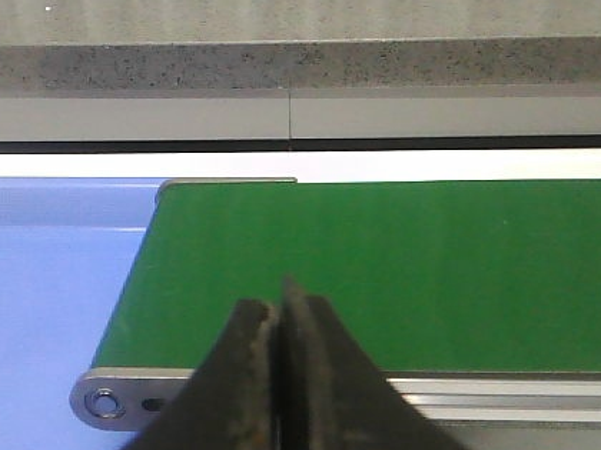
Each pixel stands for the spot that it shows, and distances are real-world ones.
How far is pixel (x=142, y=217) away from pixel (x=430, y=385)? Roughly 27.0 cm.
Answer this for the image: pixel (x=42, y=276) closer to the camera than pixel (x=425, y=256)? No.
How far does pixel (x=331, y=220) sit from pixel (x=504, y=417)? Roughly 13.1 cm.
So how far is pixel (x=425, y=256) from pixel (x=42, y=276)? Roughly 24.1 cm.
